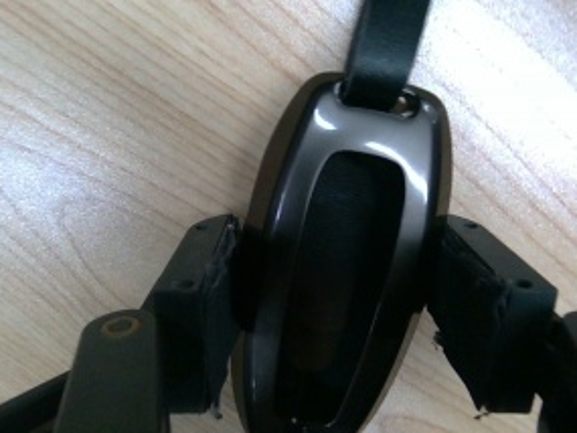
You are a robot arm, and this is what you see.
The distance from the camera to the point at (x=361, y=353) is 3 in.
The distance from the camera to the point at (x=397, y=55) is 3 in.
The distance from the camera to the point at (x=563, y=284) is 4 in.
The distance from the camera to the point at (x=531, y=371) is 3 in.
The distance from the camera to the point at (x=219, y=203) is 4 in.
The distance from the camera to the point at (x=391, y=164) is 3 in.
